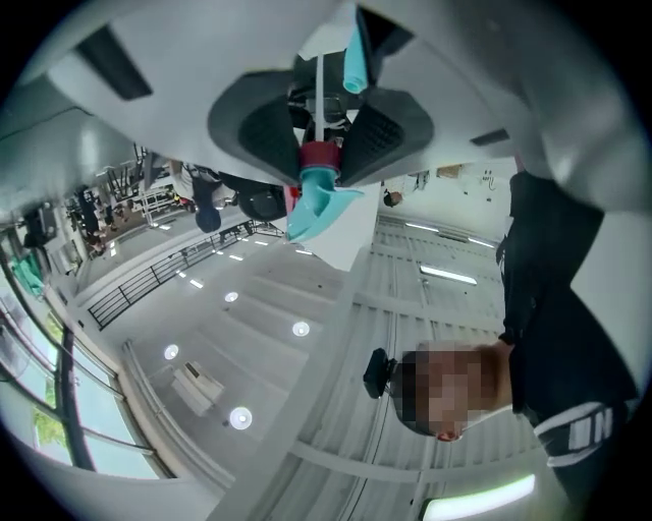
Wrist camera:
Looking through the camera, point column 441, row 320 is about 6.2 feet away.
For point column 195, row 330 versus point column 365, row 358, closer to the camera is point column 365, row 358.
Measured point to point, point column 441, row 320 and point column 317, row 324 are 13.9 feet apart.
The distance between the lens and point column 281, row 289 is 22.3 feet.
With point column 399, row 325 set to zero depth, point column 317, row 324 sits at 11.4 feet.
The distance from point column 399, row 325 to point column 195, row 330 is 21.2 feet.
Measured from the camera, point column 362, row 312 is 6.8 feet away.
